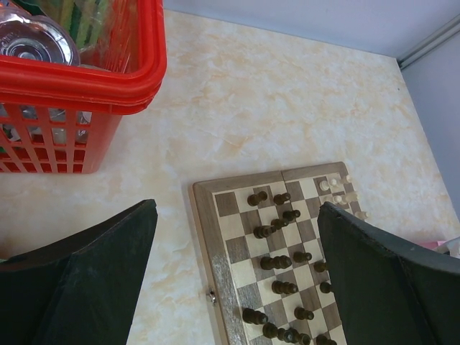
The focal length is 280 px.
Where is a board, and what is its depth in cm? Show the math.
Pixel: (226, 219)
Edge pixels: (270, 172), (291, 327)
Size in the image = √((291 - 270)² + (327 - 172)²) = 156 px
Real size ≈ 21.2 cm
Distance from the camera = focal length × real size / size in the image = 280 × 21.2 / 156 = 38.1 cm
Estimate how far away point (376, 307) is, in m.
0.086
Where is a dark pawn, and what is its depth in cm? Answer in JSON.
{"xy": [278, 262], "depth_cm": 34.1}
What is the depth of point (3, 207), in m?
0.299
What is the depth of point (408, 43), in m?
0.722
